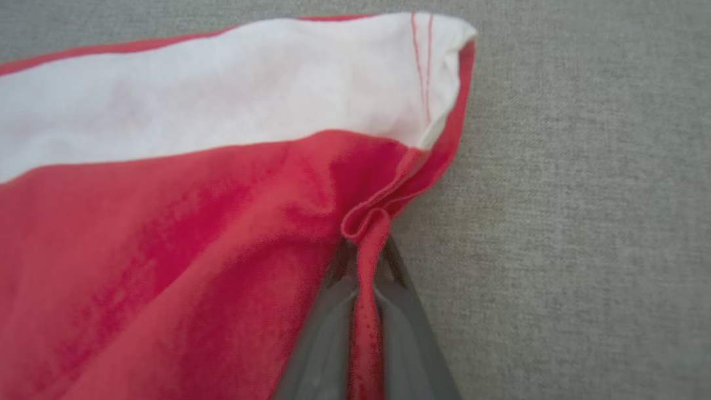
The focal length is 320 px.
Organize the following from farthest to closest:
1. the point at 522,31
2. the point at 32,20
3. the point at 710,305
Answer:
the point at 32,20
the point at 522,31
the point at 710,305

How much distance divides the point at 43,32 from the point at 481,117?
200 mm

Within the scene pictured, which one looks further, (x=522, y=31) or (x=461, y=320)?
(x=522, y=31)

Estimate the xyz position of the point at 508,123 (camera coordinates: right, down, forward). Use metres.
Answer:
(0.050, -0.025, 0.104)

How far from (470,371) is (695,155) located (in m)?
0.10

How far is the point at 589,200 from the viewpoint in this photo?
0.09m

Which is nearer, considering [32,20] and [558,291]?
[558,291]

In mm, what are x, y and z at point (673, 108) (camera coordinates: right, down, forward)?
(103, -30, 97)

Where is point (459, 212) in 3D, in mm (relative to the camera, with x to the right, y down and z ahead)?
(32, 4, 97)

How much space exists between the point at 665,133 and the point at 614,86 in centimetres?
2.2

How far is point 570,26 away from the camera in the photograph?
0.370 feet

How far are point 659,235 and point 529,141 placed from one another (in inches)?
1.84

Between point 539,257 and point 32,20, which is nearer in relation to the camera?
point 539,257

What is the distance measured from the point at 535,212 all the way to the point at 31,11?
246 mm

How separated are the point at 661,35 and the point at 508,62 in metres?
0.06

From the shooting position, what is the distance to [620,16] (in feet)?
0.36

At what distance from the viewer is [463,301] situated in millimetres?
89

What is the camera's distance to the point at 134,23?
5.84 inches

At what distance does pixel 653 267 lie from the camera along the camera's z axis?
83 mm

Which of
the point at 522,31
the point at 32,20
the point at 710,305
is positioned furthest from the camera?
the point at 32,20

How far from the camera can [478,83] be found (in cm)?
11.0

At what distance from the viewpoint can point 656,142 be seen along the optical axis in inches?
3.69

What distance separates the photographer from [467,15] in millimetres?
121
